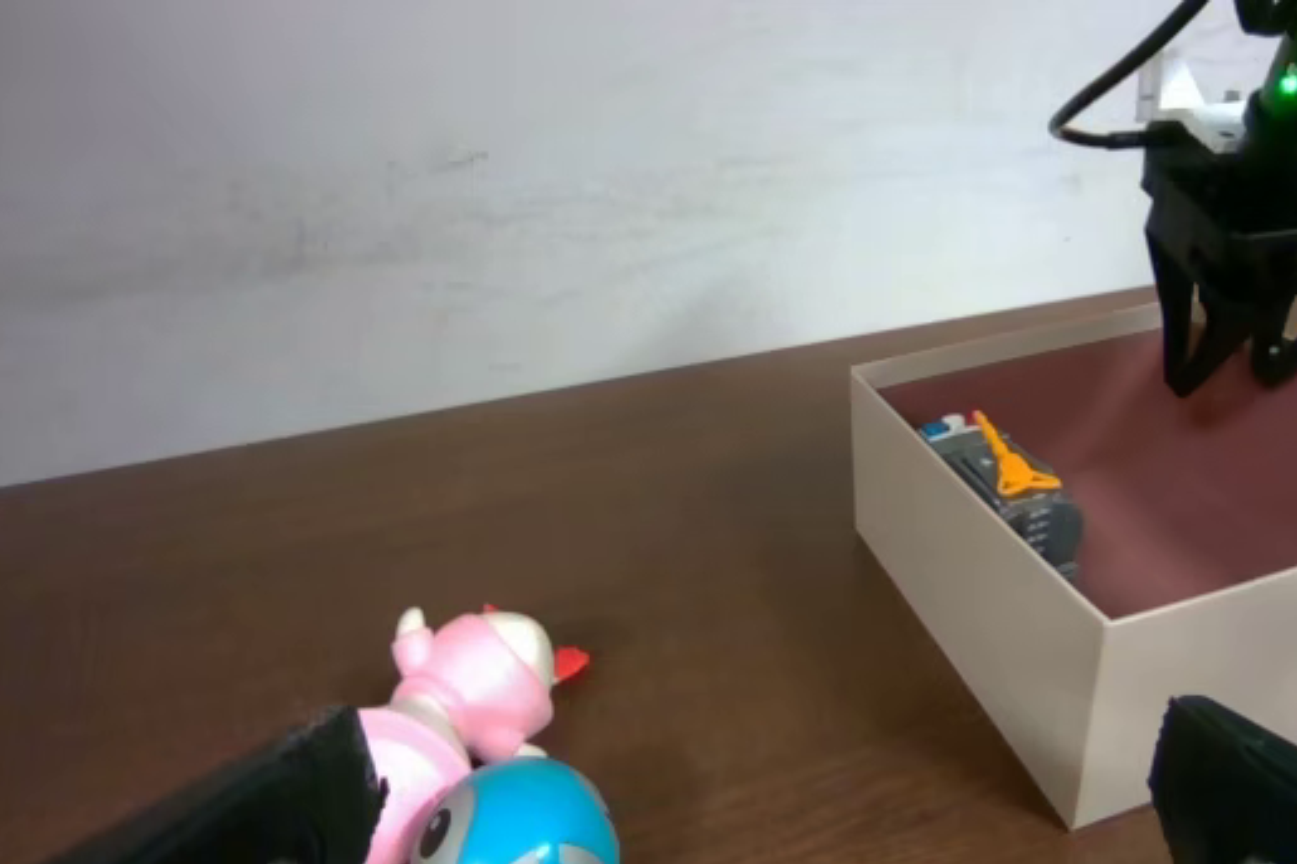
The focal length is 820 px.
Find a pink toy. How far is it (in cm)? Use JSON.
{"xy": [482, 668], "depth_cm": 30.4}
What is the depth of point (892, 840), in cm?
27.4
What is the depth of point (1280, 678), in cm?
26.6
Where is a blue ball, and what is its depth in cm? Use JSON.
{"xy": [515, 847], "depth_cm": 22.0}
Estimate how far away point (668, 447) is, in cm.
52.6
